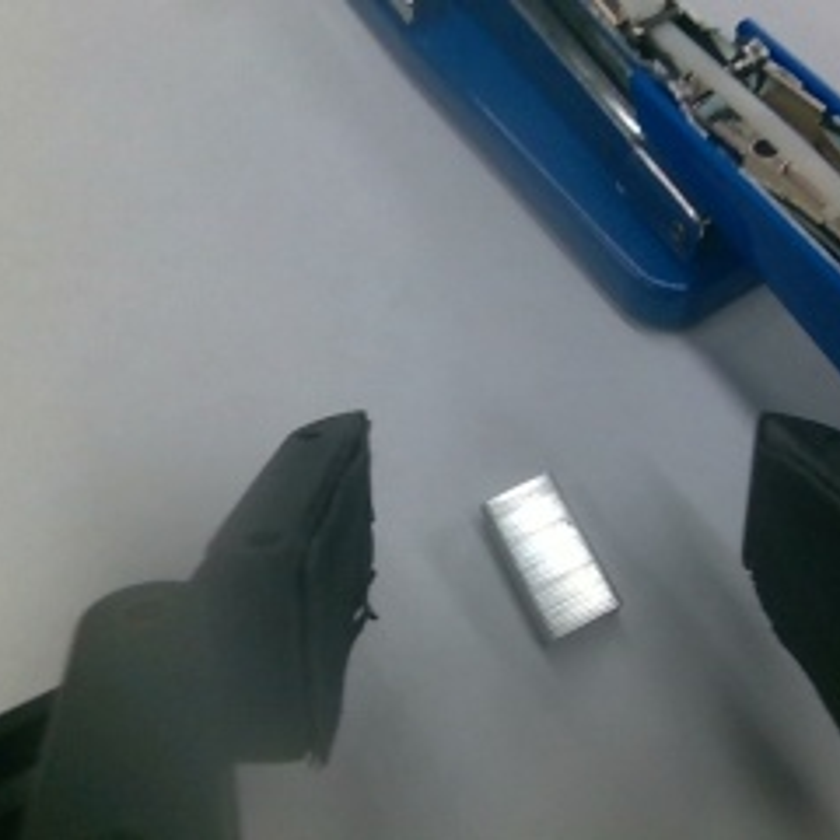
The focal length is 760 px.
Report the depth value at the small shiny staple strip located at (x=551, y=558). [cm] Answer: The small shiny staple strip located at (x=551, y=558) sits about 12.0 cm away.
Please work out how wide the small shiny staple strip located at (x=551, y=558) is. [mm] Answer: Probably around 13 mm.
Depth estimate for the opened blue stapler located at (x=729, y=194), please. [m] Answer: 0.118 m.
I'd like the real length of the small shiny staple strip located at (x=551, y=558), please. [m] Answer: Somewhere around 0.024 m.
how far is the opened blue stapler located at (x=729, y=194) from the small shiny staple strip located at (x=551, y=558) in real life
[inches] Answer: I get 2.5 in.
